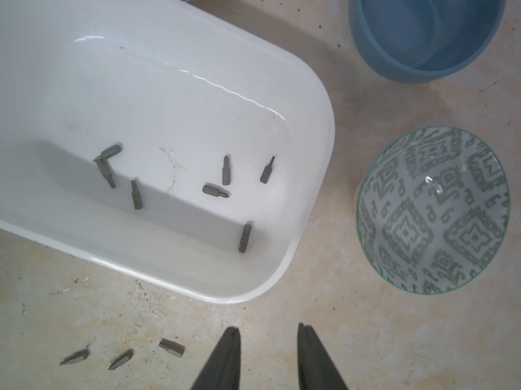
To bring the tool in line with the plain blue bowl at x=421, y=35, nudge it right.
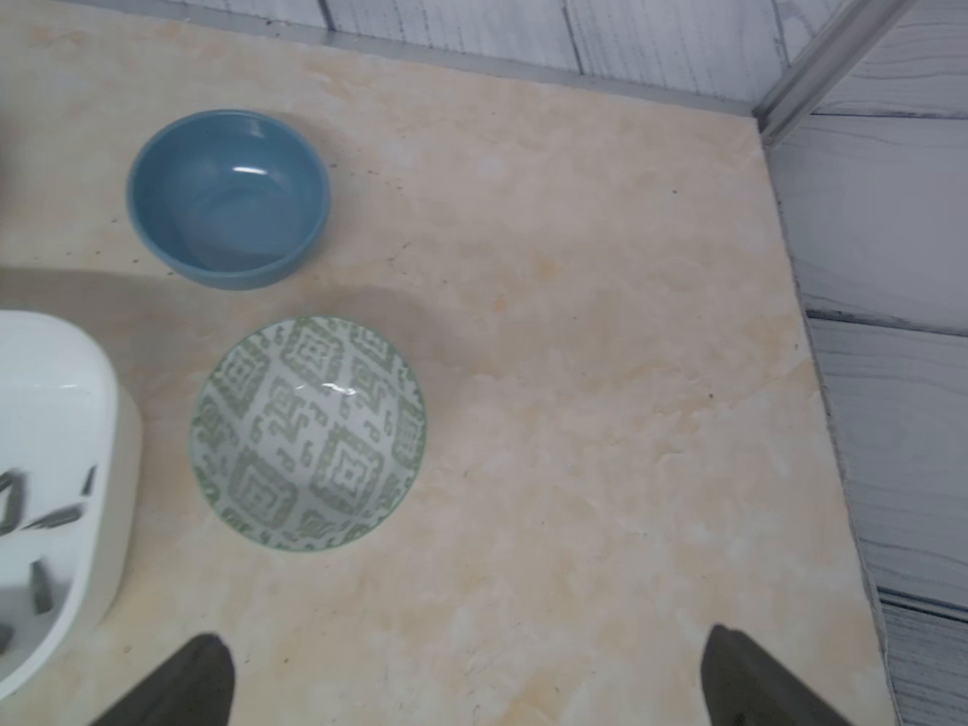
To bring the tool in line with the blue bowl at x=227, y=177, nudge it left.
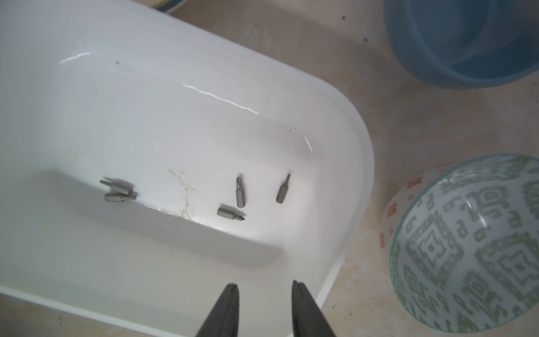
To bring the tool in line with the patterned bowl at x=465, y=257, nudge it right.
